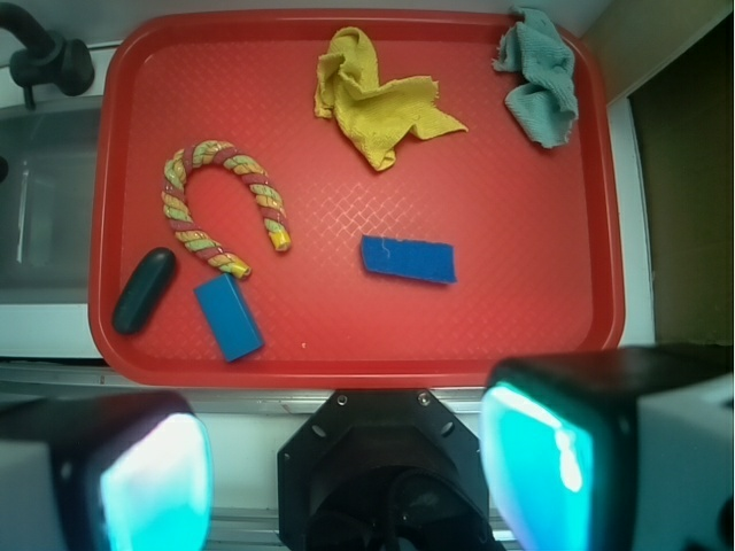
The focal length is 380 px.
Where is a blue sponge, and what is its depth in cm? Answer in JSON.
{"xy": [409, 260], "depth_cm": 28.0}
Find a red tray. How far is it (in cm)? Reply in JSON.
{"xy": [345, 344], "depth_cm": 28.8}
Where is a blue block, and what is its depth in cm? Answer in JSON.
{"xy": [229, 318], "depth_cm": 27.5}
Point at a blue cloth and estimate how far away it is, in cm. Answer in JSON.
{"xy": [540, 79], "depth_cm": 28.6}
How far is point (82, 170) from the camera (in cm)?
29.5
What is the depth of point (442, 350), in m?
0.29
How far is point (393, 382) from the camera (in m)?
0.28
